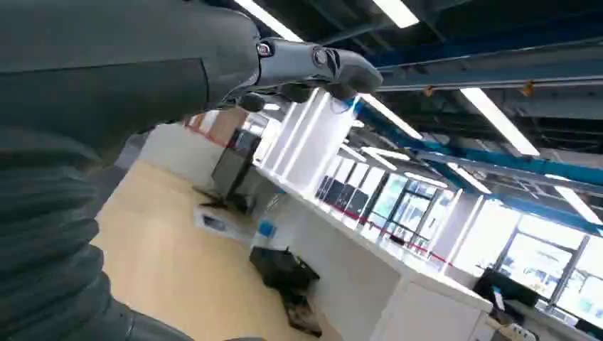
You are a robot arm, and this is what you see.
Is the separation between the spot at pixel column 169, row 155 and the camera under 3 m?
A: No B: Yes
B
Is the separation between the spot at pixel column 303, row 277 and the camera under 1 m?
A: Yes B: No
A
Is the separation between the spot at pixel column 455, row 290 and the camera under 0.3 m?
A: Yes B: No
B
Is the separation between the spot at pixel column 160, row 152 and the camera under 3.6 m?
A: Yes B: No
A
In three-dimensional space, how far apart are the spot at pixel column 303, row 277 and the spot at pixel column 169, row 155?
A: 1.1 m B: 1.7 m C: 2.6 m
A
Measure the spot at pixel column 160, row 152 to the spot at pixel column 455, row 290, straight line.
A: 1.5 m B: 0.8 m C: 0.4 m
A
